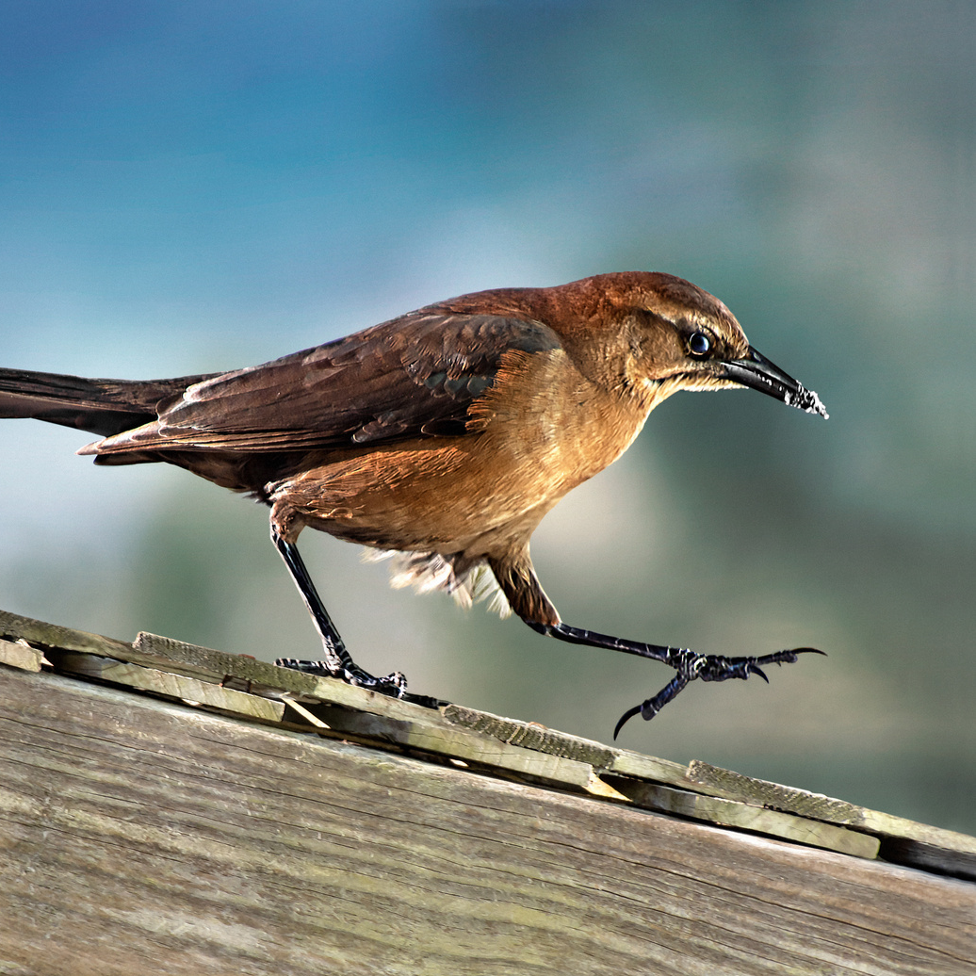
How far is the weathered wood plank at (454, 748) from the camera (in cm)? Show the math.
Edge pixels: (316, 712), (614, 788)
True span ≈ 8.8 cm
Span in the image = √((614 - 316)² + (788 - 712)²) = 308 px
Focal length ≈ 28050 px
Depth = focal length × true span / span in the image = 28050 × 8.8 / 308 = 801.4 cm
